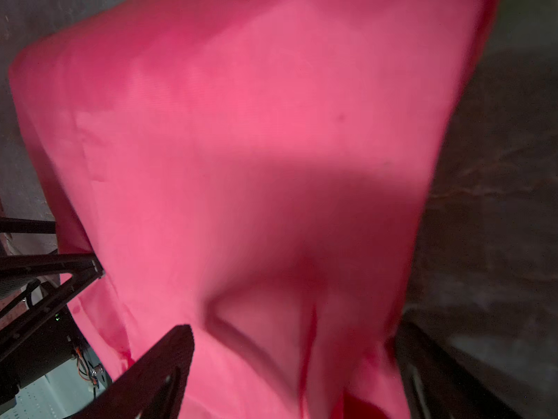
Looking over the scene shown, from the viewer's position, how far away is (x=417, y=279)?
8.8 centimetres

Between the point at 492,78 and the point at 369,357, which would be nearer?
the point at 492,78

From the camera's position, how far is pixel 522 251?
70 mm

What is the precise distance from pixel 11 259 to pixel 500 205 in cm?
21.6

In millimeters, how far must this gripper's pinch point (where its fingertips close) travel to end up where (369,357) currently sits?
37

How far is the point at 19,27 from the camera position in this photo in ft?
0.69

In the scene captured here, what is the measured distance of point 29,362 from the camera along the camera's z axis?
0.29 m

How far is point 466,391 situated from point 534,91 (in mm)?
79

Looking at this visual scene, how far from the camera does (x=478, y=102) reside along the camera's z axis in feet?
0.22

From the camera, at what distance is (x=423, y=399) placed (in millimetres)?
77

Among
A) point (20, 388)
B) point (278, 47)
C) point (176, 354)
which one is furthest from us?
point (20, 388)

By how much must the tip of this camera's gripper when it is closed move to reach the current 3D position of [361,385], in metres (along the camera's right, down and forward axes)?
(0.032, 0.025, 0.010)

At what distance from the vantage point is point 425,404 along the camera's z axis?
0.08 metres

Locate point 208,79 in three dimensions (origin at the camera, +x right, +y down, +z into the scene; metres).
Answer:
(-0.021, -0.036, 0.071)

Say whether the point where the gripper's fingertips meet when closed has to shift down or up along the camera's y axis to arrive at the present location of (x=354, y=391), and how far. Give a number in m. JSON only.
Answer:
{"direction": "down", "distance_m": 0.028}

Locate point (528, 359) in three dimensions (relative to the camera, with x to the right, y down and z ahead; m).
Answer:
(0.084, 0.047, 0.075)

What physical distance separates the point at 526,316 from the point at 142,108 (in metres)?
0.15

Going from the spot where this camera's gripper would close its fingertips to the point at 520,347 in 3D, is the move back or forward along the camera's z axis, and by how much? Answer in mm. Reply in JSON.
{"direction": "back", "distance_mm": 20}

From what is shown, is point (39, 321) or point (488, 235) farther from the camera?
point (39, 321)

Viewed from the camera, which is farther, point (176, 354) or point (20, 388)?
point (20, 388)

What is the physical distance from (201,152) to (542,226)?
0.356 feet

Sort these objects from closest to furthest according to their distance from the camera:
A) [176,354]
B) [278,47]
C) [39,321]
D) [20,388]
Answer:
[278,47] < [176,354] < [39,321] < [20,388]

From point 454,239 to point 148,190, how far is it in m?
0.12

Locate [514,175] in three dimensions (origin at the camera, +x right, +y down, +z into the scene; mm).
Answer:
(70, -9, 67)

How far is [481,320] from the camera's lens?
0.08 m

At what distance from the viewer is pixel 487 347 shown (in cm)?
8.1

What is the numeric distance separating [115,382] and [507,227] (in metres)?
0.12
